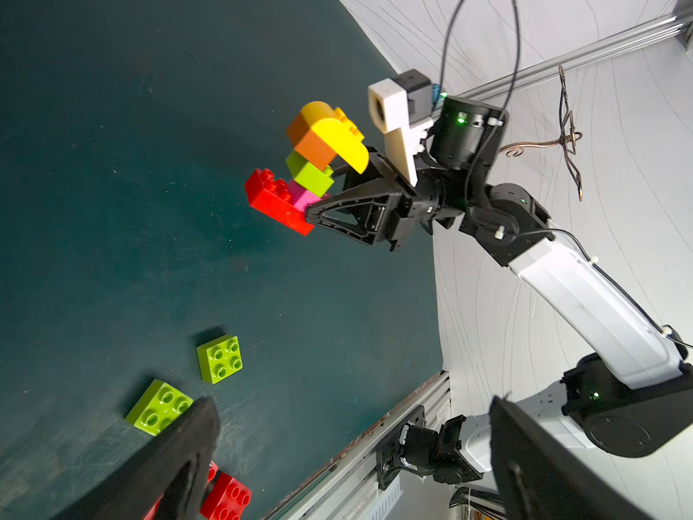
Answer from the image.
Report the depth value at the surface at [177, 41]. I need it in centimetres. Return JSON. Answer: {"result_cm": 28}
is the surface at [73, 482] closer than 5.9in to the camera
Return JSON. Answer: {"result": false}
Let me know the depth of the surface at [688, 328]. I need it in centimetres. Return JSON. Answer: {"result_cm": 55}
